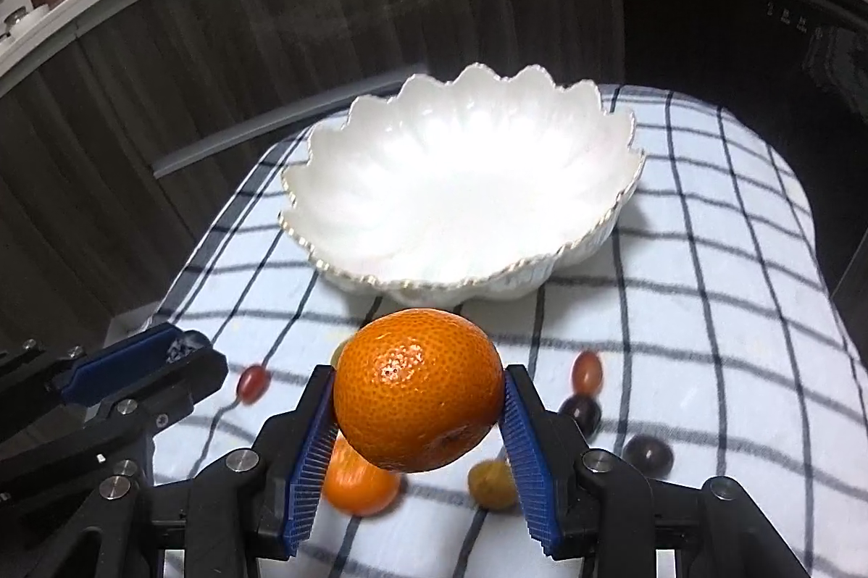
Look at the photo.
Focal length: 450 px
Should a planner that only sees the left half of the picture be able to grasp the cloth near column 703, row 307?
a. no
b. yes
a
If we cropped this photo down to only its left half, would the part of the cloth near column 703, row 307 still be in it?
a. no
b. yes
a
